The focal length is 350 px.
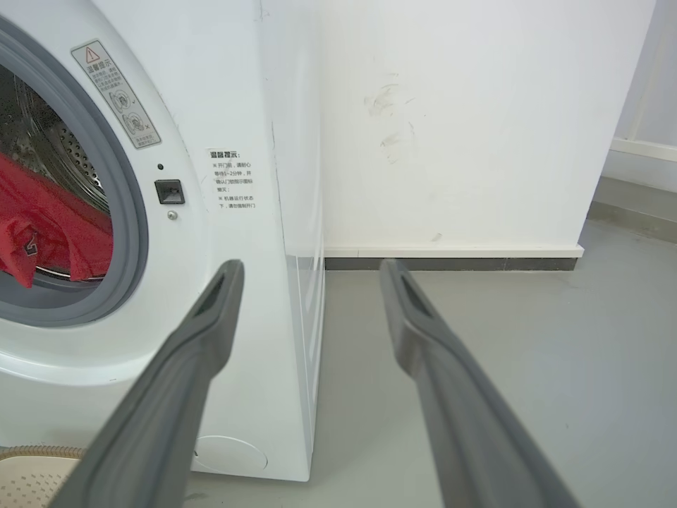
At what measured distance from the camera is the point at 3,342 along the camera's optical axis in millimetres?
403

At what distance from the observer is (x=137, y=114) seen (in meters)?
0.255

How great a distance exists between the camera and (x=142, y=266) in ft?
1.091

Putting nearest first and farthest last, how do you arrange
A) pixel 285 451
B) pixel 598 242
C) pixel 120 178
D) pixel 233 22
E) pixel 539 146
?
pixel 233 22
pixel 120 178
pixel 285 451
pixel 539 146
pixel 598 242

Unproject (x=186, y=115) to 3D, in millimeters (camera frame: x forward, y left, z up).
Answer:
(236, 109, 99)

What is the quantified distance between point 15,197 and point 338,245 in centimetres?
74.4

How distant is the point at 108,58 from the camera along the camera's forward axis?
0.233 meters

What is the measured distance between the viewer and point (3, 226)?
32.4cm

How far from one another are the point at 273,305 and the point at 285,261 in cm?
5.1

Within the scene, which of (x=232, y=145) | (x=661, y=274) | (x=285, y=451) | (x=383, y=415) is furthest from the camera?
(x=661, y=274)

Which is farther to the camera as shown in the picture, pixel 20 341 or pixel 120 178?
pixel 20 341

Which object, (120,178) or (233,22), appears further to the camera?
(120,178)

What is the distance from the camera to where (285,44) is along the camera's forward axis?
29.6 cm

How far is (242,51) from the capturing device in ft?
0.708

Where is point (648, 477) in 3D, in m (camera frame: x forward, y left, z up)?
(0.542, -0.473, -0.341)

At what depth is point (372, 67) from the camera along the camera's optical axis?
760mm

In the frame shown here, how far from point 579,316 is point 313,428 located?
0.685 meters

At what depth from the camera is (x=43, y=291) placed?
40.9cm

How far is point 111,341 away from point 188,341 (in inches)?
16.02

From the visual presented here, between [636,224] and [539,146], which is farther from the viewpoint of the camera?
[636,224]

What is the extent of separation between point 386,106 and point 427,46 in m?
0.142

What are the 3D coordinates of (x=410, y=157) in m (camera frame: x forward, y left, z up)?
(0.858, -0.173, 0.235)

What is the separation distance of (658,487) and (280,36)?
787mm
